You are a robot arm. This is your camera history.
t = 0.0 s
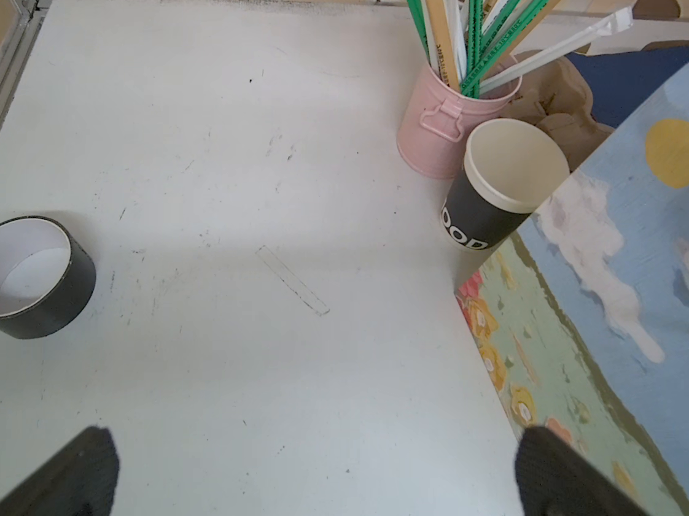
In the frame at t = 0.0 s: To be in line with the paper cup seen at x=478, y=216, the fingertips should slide 15 centimetres right.
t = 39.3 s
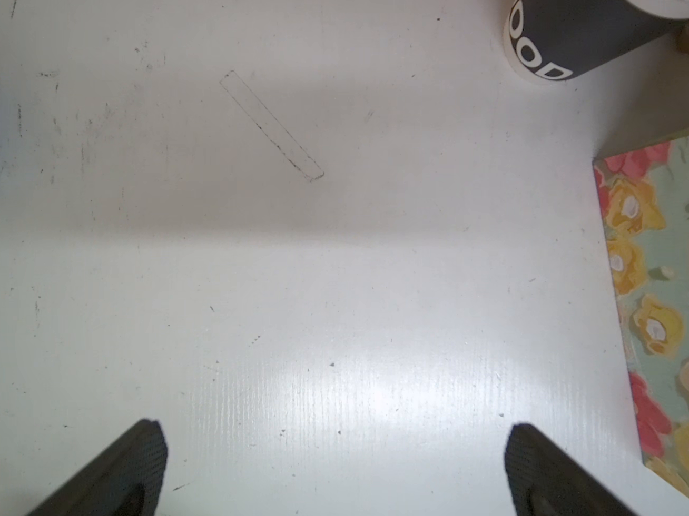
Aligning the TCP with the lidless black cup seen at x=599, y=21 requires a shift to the right.
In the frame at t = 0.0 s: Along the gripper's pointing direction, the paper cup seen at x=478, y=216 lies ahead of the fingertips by 27 centimetres.
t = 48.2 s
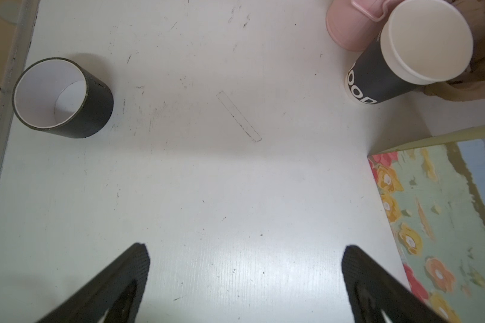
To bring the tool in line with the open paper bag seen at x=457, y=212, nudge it right.
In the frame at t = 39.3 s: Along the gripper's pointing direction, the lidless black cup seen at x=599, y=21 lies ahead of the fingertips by 14 centimetres.
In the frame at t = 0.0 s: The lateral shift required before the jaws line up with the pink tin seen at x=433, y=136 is 13 centimetres right.
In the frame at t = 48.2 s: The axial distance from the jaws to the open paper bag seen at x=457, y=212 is 8 centimetres.
